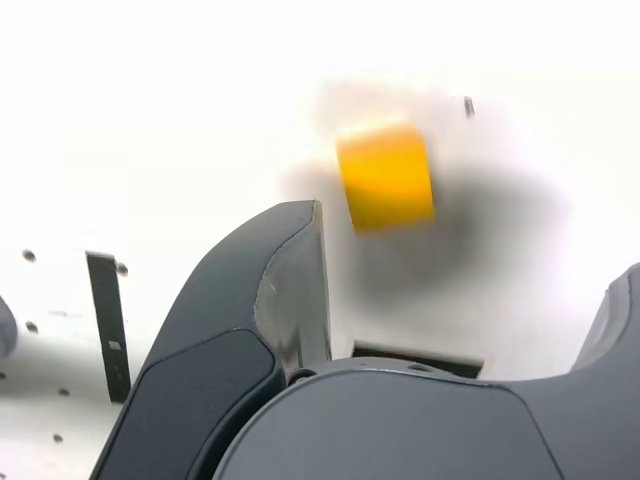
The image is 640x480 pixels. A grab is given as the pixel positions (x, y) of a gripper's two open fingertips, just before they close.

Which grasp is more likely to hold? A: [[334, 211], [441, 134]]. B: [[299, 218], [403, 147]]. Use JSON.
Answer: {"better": "A", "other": "finger_hits_object"}

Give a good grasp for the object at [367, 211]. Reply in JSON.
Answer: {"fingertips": [[325, 183], [441, 159]]}

